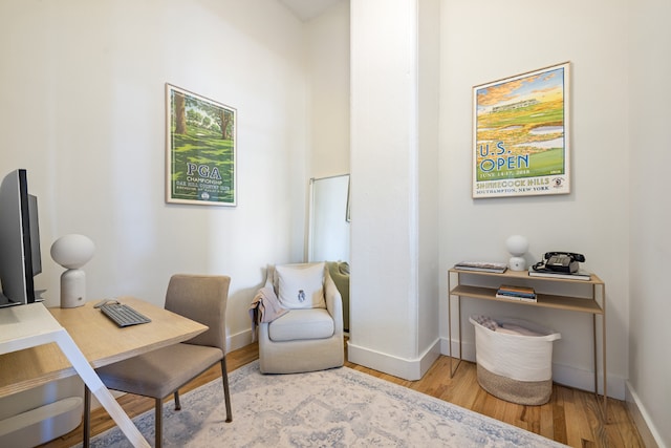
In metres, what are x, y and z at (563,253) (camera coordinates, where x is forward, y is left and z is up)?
(1.85, -1.50, -0.19)

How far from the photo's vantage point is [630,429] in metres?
1.53

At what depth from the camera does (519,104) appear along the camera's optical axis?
6.90 feet

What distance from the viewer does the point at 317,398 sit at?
70.9 inches

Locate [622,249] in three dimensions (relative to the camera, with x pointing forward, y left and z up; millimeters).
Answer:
(1811, -1847, -162)

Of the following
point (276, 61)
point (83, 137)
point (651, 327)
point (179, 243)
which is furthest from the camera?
point (276, 61)

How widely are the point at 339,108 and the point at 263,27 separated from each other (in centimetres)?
106

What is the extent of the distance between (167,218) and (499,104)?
2679 millimetres

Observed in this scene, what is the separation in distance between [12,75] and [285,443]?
2383 millimetres

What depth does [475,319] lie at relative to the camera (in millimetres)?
2141

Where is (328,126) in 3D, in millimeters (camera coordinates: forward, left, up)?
(3129, 76, 1086)

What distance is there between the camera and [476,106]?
2273 mm

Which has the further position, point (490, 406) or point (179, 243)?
point (179, 243)

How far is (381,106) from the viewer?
2193 mm

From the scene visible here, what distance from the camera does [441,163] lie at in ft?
8.08

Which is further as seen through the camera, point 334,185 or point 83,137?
point 334,185

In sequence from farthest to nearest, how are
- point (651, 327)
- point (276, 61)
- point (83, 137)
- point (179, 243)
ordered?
1. point (276, 61)
2. point (179, 243)
3. point (83, 137)
4. point (651, 327)

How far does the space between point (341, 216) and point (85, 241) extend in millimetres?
2030

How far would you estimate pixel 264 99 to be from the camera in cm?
280

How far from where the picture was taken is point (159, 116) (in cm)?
204

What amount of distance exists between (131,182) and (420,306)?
88.0 inches

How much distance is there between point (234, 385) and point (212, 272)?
890 millimetres
